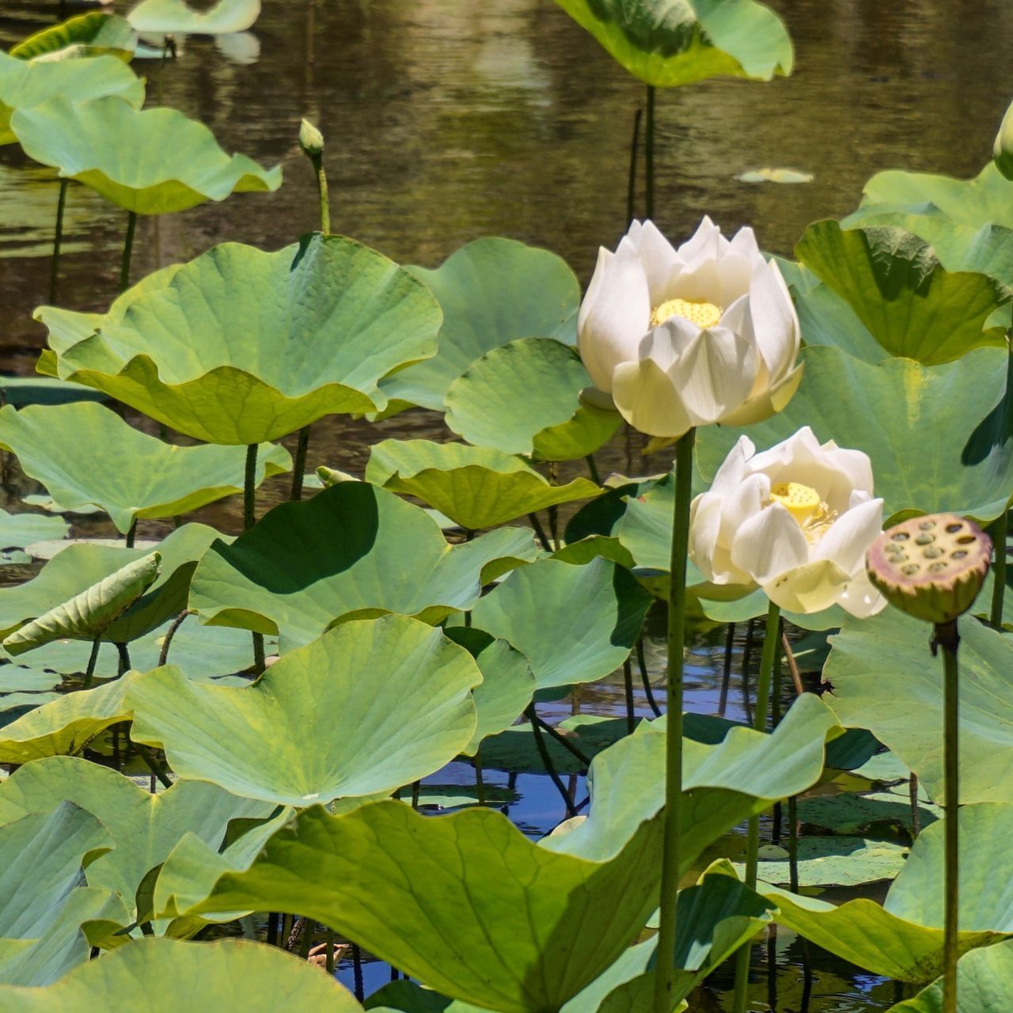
**Check whether the width of the white lotus flower seen at 689,331 is under 0.4 m.**
Yes.

**Measure the width of the lotus seed pod seen at 931,565 from the image. Give it in m.**
Around 0.08 m.

**Tell me how long the lotus flower yellow center seen at 687,312 is, end to end. Give it in m.**
Around 0.06 m.

